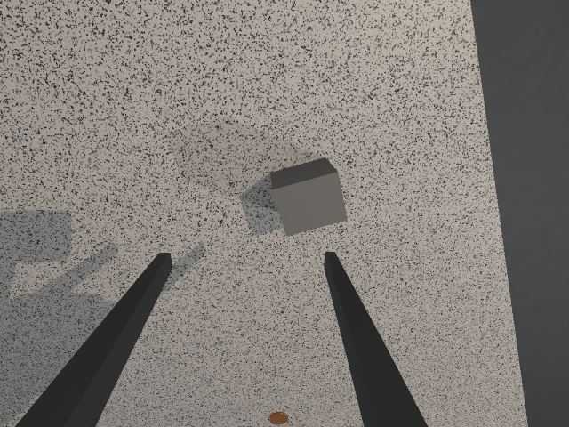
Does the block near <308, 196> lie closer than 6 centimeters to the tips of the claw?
no
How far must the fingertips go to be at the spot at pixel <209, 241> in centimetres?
The fingertips are 14.4 centimeters from the spot at pixel <209, 241>.
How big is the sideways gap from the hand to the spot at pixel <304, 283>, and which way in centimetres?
For the spot at pixel <304, 283>: 3.9 centimeters to the right.
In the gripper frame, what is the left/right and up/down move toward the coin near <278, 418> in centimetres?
1.2 centimeters to the right and 31.3 centimeters down, roughly.
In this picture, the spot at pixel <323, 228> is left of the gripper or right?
Going by the photo, right.
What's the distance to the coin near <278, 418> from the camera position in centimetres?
36.5 centimeters, roughly.
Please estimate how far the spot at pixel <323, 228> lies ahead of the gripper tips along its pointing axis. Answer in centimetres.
The spot at pixel <323, 228>: 12.5 centimeters.
